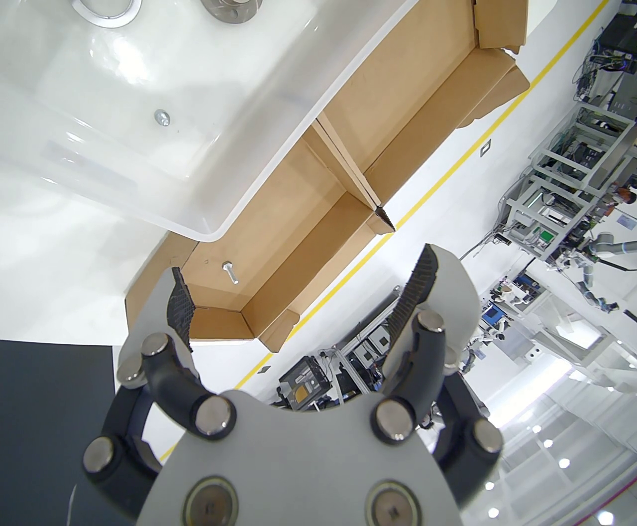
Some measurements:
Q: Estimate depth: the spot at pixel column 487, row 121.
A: around 177.1 centimetres
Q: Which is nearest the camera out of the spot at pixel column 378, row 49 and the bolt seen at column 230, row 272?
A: the spot at pixel column 378, row 49
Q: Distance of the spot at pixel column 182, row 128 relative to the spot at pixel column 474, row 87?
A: around 42.9 centimetres
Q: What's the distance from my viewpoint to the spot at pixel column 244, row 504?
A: around 4.4 centimetres
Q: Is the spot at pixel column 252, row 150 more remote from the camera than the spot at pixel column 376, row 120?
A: nope
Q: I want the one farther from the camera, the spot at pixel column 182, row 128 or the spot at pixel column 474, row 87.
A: the spot at pixel column 474, row 87
